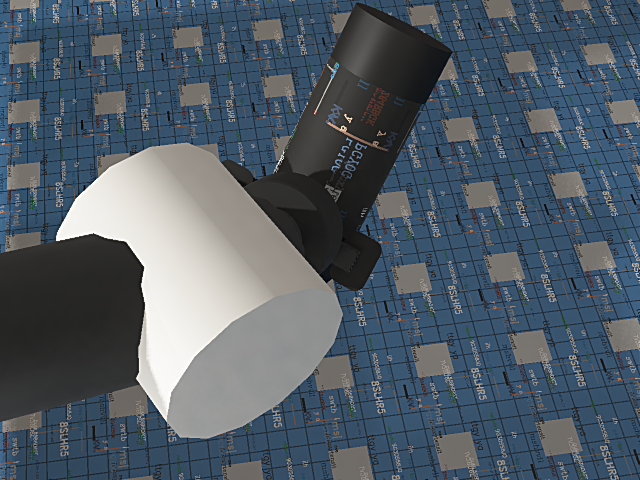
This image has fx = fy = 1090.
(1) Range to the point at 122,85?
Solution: around 89.5 inches
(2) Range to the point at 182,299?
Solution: around 20.5 inches
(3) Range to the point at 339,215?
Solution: around 28.9 inches
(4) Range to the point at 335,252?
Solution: around 28.8 inches
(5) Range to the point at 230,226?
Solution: around 21.4 inches
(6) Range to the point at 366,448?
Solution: around 70.1 inches
